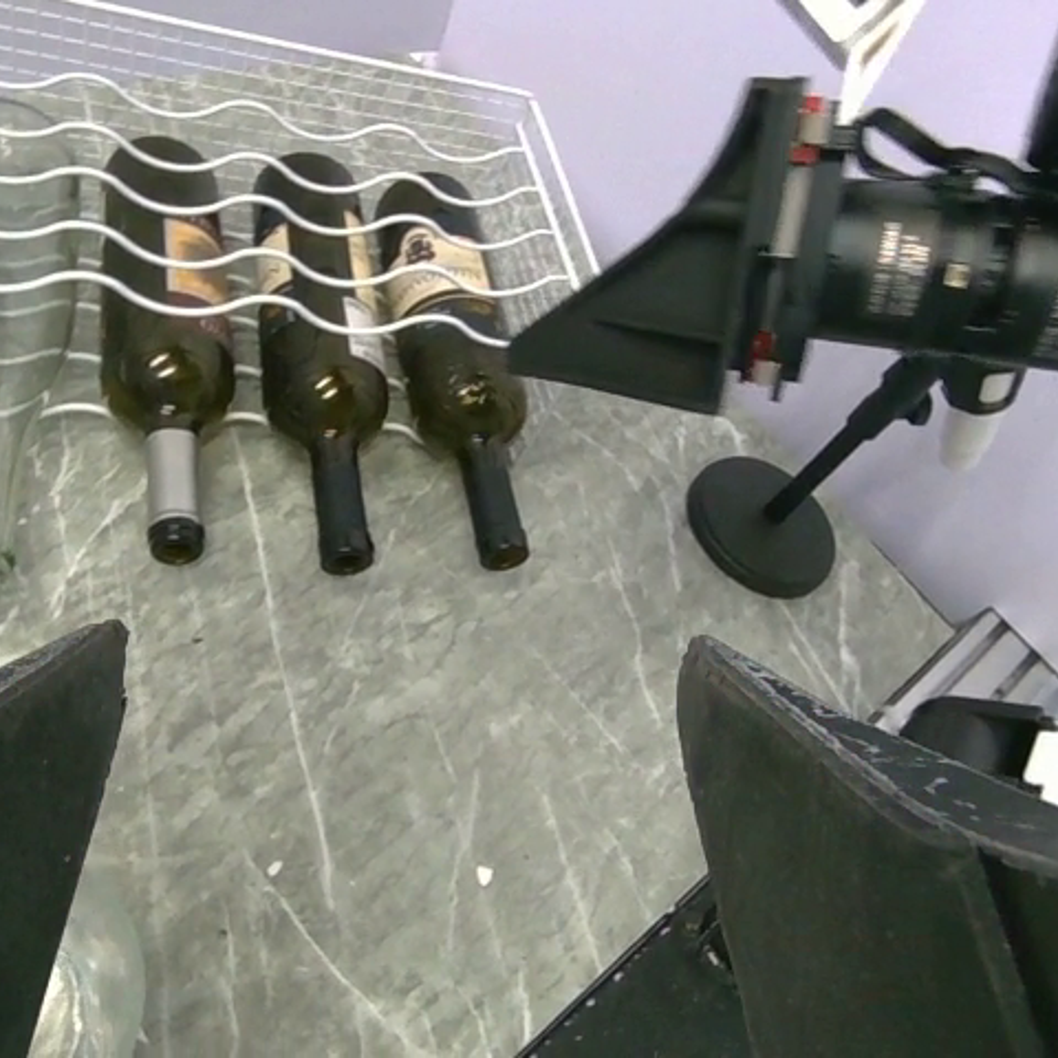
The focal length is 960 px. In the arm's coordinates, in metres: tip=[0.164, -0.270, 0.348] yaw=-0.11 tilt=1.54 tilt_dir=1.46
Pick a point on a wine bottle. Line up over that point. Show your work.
Wine bottle: at (327, 386)
Going straight down, the gripper lands at: (147, 1025)
Error right in the image ≈ 0.029 m
Error up in the image ≈ 0.318 m
Image right, in the arm's axes = (cos(yaw), sin(yaw)) = (cos(-0.11), sin(-0.11)) = (0.994, -0.110)
Image up, in the arm's axes = (-sin(yaw), cos(yaw)) = (0.110, 0.994)
Move = error right × image right + error up × image up = 0.029 × (0.994, -0.110) + 0.318 × (0.110, 0.994) = (0.064, 0.313) m
New position = tip + move = (0.164, -0.270) + (0.064, 0.313) = (0.228, 0.043) m
Length of the move = √(0.064² + 0.313²) = 0.319 m
Lined up before the move (within 0.02 m)? 0.319 ≥ 0.02, so no
